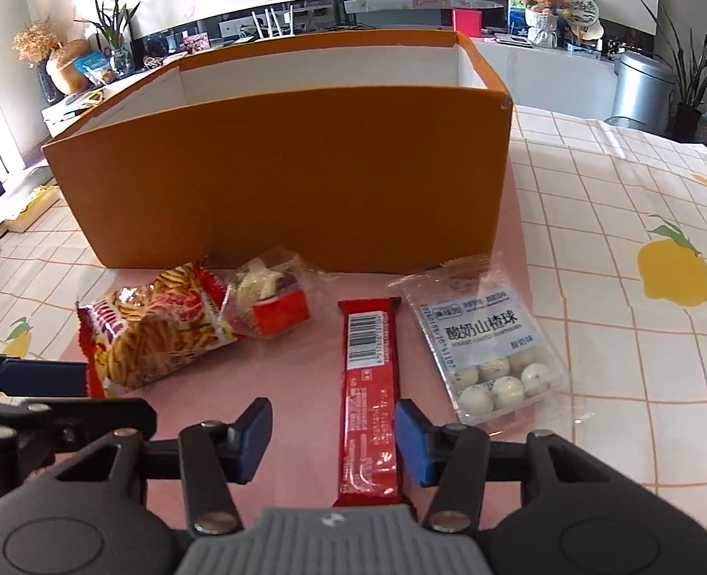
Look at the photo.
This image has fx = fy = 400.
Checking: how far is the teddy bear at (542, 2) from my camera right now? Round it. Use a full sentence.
The teddy bear at (542, 2) lies at roughly 120 cm from the camera.
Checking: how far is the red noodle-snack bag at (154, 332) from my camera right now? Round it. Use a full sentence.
The red noodle-snack bag at (154, 332) lies at roughly 18 cm from the camera.
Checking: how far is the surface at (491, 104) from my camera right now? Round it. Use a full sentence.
The surface at (491, 104) lies at roughly 16 cm from the camera.
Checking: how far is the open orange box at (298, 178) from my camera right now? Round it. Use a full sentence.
The open orange box at (298, 178) lies at roughly 20 cm from the camera.
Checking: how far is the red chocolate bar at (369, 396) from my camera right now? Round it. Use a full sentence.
The red chocolate bar at (369, 396) lies at roughly 17 cm from the camera.
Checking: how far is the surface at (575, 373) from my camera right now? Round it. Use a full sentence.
The surface at (575, 373) lies at roughly 19 cm from the camera.
